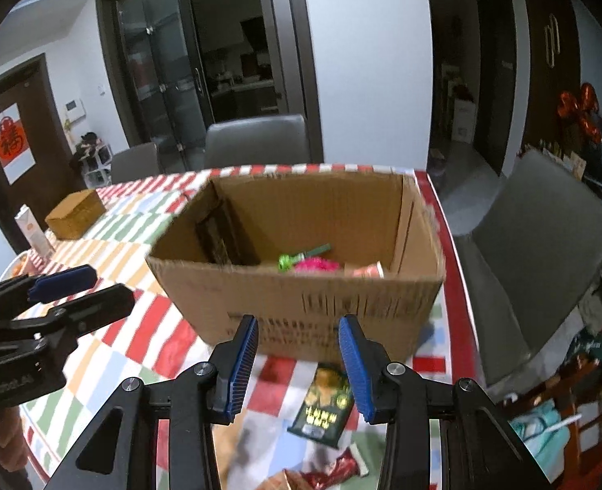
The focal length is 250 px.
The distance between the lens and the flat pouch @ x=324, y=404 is 0.21 m.
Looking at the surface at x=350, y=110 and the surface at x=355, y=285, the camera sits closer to the surface at x=355, y=285.
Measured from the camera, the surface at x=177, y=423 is 0.05 m away.
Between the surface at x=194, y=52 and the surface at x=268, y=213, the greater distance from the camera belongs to the surface at x=194, y=52.
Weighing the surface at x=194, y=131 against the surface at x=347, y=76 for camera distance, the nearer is the surface at x=347, y=76.
